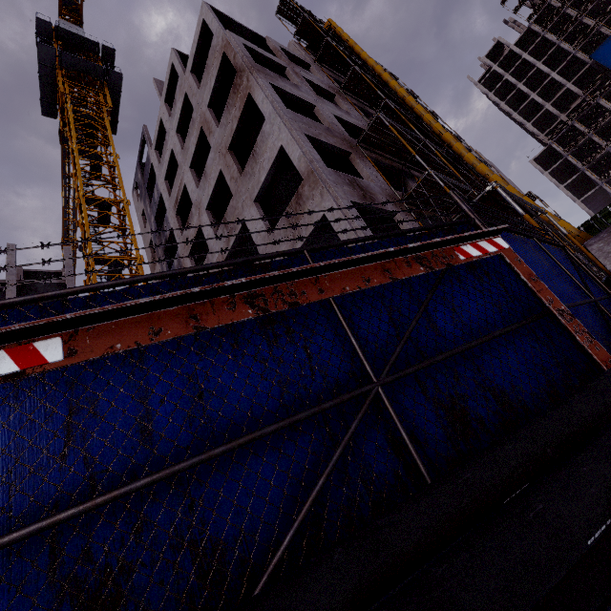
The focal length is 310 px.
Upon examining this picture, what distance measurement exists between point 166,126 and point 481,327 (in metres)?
27.5

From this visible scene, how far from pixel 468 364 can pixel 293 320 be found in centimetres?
132

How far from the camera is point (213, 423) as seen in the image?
1.60 metres

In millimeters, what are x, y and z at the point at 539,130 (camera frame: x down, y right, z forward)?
(-38205, 51114, 66625)

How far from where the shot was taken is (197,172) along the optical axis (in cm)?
2089

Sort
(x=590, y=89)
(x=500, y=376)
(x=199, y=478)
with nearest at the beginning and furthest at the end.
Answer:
(x=199, y=478) → (x=500, y=376) → (x=590, y=89)

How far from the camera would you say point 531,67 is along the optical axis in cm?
6581

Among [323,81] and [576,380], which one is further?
[323,81]

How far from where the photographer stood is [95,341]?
137 cm

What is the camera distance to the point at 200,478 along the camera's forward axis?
1483 mm

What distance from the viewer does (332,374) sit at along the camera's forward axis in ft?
6.35

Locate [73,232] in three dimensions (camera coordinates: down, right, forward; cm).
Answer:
(-1207, -3825, 5047)

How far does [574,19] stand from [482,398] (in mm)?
90417

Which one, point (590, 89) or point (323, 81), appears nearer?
point (323, 81)

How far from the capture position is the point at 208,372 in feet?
5.69

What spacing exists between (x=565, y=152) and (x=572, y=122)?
577 cm

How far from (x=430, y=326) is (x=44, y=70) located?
36226 mm

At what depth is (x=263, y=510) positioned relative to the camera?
145 centimetres

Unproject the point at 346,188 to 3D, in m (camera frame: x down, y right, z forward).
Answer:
(-4.21, 1.46, 11.01)

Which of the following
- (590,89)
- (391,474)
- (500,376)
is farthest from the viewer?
(590,89)

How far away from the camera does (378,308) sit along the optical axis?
2.31 meters

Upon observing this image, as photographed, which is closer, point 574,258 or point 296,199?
point 574,258

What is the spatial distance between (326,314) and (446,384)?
935 millimetres
